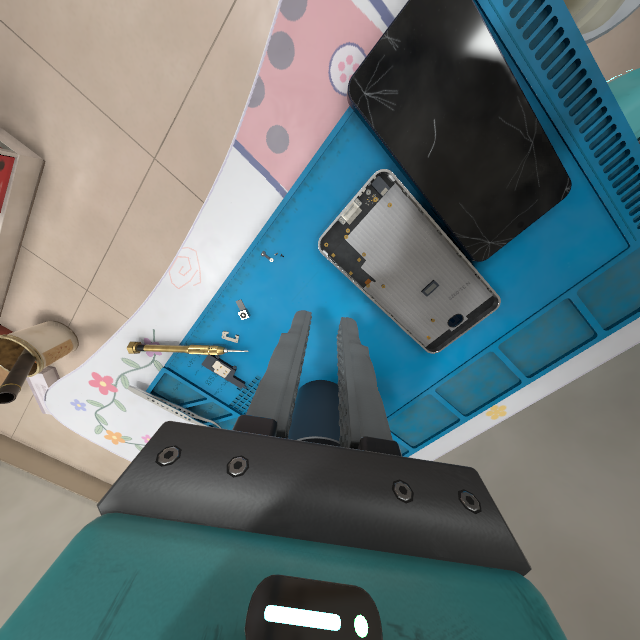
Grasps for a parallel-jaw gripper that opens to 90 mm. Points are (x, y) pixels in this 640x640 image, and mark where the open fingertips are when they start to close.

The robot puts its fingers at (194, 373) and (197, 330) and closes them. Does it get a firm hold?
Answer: Yes

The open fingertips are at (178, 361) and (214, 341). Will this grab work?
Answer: No

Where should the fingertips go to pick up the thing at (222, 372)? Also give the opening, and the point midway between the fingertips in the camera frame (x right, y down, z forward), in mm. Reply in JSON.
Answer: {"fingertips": [[191, 369], [201, 331]], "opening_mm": 52, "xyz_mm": [-131, 33, 245]}

